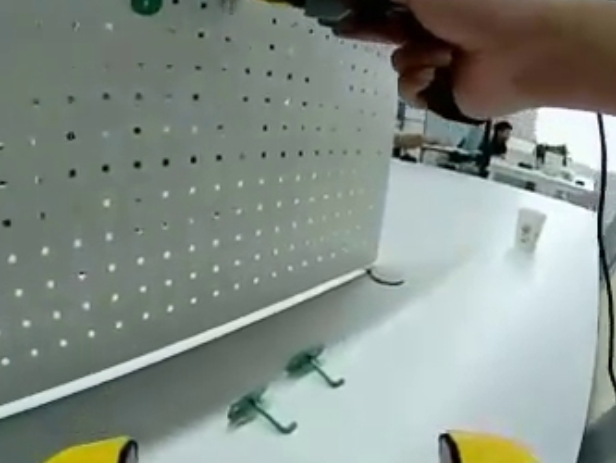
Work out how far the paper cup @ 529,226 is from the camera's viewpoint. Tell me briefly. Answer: The camera is 78.0 cm from the paper cup @ 529,226.
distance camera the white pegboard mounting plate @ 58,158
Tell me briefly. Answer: The depth is 22.1 cm.
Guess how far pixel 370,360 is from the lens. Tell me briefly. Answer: 37.0 cm, roughly.
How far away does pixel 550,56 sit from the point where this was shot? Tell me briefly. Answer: The depth is 14.7 cm.
